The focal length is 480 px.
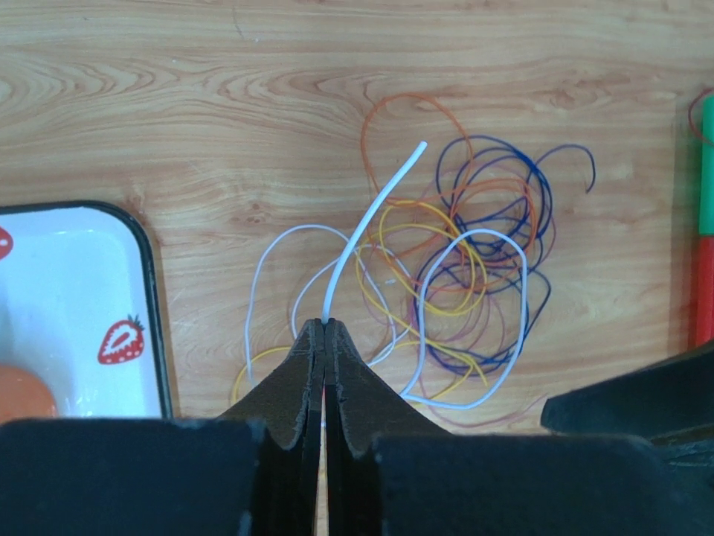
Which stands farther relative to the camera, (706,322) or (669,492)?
(706,322)

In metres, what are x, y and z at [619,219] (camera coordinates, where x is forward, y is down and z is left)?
(0.455, -0.044, -0.239)

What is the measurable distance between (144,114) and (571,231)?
14.72 inches

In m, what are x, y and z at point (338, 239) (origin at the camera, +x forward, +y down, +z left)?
(0.396, -0.023, 0.016)

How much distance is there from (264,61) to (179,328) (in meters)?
0.22

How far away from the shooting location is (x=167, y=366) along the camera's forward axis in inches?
14.48

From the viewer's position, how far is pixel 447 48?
1.358ft

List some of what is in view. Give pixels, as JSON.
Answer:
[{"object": "white cable", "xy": [369, 216]}]

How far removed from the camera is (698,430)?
0.14 metres

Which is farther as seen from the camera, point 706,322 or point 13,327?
point 706,322

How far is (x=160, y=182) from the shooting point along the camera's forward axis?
14.33 inches

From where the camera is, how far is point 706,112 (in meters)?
0.44

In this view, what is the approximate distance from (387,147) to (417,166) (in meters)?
0.03

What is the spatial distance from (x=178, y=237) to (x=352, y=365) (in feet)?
0.99

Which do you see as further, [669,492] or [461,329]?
[461,329]

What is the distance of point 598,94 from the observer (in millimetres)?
447

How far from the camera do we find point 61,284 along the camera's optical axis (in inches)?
13.60

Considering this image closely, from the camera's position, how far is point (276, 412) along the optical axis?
0.08 meters
